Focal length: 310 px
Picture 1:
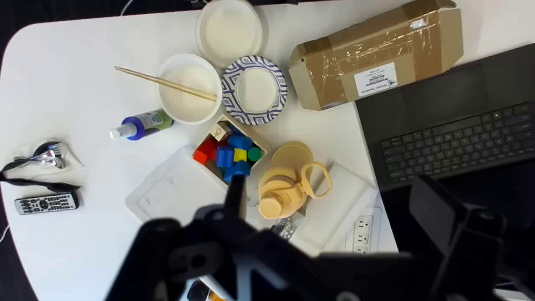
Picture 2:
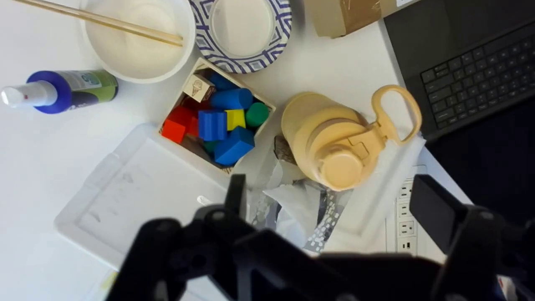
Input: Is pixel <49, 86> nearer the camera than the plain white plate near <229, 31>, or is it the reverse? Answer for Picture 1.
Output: The plain white plate near <229, 31>, I think.
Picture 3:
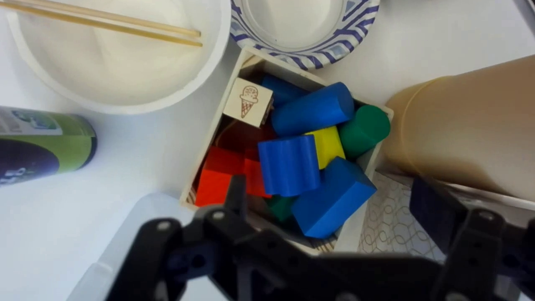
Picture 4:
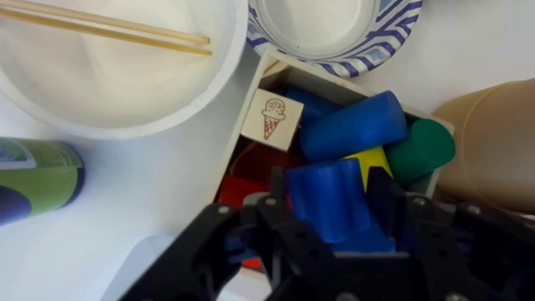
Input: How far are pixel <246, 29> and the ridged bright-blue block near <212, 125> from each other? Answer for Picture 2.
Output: The distance is about 0.169 m.
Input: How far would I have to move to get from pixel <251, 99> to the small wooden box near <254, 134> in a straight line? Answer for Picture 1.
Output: I'd say 0.083 m.
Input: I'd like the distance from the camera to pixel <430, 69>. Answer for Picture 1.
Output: 0.598 m.
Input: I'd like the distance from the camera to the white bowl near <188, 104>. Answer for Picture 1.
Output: I'd estimate 0.729 m.
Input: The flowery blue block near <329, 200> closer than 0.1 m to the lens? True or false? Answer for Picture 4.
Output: false
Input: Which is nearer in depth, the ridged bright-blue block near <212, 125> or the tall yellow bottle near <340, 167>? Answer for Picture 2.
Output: Should be the tall yellow bottle.
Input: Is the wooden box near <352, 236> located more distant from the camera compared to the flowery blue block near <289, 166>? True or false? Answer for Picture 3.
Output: true
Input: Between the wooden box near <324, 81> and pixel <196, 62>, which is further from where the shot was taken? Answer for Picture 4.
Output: Pixel <196, 62> is further away.
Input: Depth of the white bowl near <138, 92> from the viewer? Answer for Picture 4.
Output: It's 0.225 m away.
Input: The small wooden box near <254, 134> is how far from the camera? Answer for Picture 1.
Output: 0.721 m from the camera.
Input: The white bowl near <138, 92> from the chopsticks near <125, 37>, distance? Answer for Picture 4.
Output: That's roughly 0.041 m.
